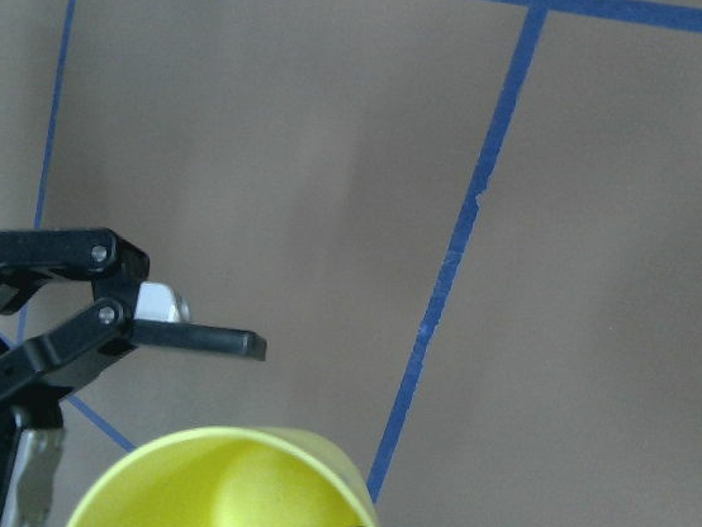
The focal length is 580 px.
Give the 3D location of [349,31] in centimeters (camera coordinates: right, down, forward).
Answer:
(-0.1, -14.1, 35.1)

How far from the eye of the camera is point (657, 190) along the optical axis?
27.7 cm

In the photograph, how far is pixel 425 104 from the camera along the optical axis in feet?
1.085

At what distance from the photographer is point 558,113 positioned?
0.295 meters

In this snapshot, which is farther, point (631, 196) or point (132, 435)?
point (132, 435)

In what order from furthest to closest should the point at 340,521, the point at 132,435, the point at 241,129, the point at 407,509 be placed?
1. the point at 132,435
2. the point at 241,129
3. the point at 407,509
4. the point at 340,521

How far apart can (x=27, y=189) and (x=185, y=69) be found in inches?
8.98

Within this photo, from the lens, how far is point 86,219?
0.494 m

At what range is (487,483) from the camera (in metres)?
0.331

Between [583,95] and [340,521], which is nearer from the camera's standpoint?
[340,521]

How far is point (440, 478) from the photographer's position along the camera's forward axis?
345 mm

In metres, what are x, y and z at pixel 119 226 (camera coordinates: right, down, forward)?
(-0.190, -0.031, 0.473)

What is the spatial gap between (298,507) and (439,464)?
0.162m

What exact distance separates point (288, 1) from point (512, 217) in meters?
0.201

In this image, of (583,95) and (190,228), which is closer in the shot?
(583,95)

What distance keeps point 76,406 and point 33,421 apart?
0.370 m

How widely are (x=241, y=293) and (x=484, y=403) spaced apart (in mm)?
182

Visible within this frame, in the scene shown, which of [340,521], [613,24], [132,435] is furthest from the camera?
[132,435]

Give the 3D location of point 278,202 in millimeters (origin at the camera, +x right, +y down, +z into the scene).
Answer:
(-49, -41, 389)

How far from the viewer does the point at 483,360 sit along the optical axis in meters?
0.326

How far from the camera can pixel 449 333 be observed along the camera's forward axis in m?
0.335

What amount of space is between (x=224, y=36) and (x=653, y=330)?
1.055 ft

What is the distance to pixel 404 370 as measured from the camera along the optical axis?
35.1cm
